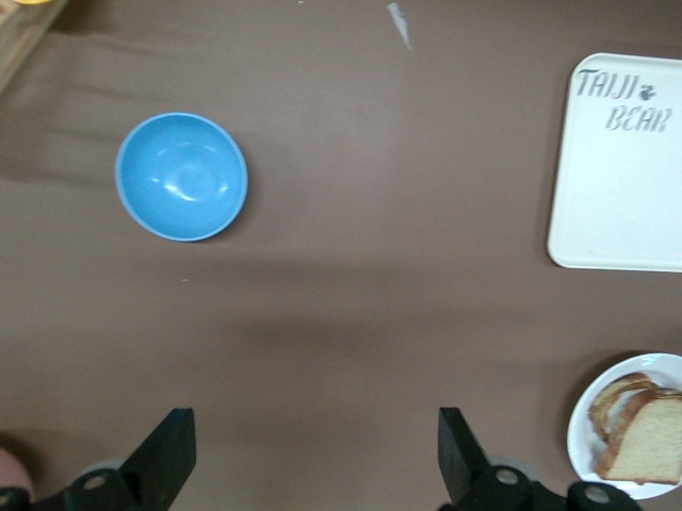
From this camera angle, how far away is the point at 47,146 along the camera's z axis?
1.535 ft

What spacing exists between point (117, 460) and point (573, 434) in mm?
618

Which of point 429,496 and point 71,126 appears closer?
point 71,126

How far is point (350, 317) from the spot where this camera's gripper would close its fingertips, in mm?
370

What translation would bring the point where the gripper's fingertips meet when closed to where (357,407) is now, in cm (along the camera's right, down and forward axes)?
(2.8, 13.6, 39.1)

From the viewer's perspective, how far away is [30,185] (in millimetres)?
474

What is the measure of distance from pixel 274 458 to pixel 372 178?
15.57 inches

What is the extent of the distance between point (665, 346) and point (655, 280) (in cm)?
10.1

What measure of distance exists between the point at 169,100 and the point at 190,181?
0.310 ft

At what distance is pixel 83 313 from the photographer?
50.4cm

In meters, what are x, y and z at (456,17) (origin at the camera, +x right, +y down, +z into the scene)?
(0.132, -0.286, 0.482)

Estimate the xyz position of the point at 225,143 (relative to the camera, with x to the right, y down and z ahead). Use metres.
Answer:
(-0.130, -0.127, 0.448)

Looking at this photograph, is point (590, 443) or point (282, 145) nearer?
point (282, 145)

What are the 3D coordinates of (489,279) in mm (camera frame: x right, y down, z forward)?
(190, 25, 541)

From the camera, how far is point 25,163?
0.47 meters

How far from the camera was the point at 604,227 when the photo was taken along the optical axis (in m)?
0.54

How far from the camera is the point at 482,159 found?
1.682 ft

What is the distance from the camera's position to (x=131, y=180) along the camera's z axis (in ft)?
1.46

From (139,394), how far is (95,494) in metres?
0.49

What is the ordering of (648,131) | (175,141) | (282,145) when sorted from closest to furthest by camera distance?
(175,141), (282,145), (648,131)

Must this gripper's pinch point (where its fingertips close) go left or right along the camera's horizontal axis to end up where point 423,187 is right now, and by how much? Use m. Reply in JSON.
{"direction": "right", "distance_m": 0.108}

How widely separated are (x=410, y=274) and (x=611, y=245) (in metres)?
0.27

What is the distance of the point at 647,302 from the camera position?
1.861 feet

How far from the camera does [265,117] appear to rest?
48.3 centimetres

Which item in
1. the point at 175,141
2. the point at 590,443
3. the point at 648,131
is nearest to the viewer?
the point at 175,141

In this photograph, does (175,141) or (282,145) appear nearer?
(175,141)

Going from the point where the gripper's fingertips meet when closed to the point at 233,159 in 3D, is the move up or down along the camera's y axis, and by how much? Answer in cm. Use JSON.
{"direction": "up", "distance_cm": 17.4}
